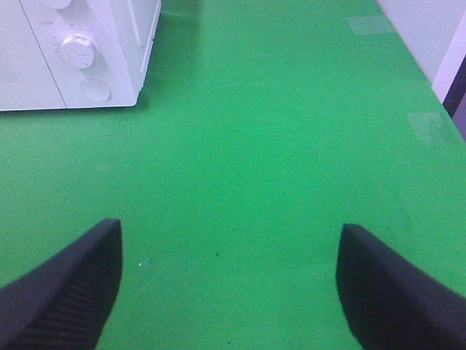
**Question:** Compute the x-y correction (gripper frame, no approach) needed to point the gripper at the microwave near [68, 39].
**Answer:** Shift 175 millimeters left and 27 millimeters up.

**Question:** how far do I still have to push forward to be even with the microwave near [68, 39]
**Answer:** I'd say 354 millimeters.

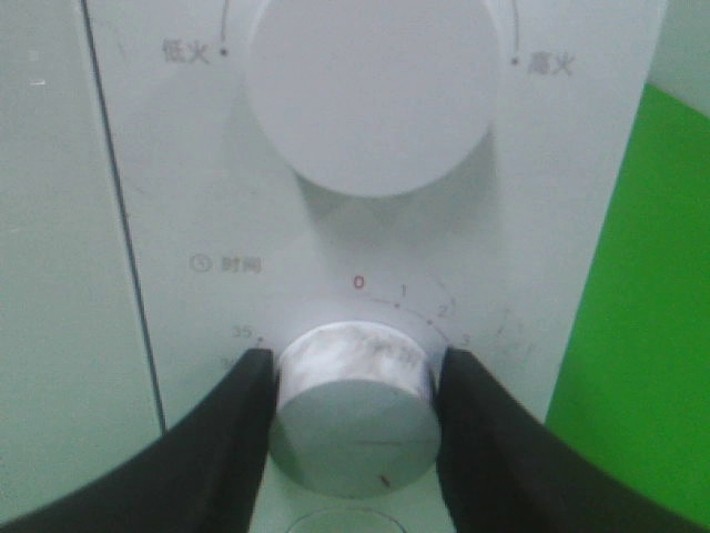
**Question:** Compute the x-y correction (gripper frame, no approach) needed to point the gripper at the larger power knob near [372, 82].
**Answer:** Shift 2 millimeters right and 66 millimeters up.

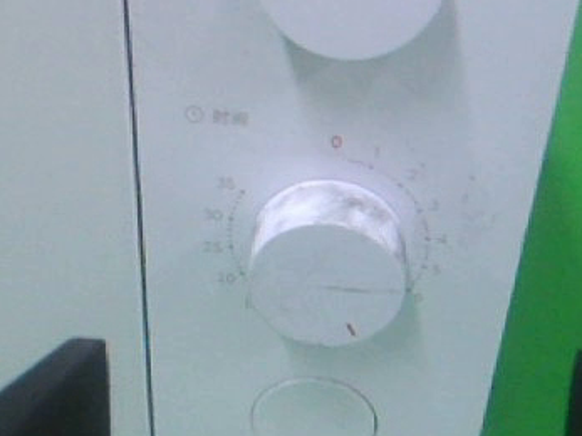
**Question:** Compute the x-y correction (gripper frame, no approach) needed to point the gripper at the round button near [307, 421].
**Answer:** Shift 9 millimeters left and 76 millimeters down.

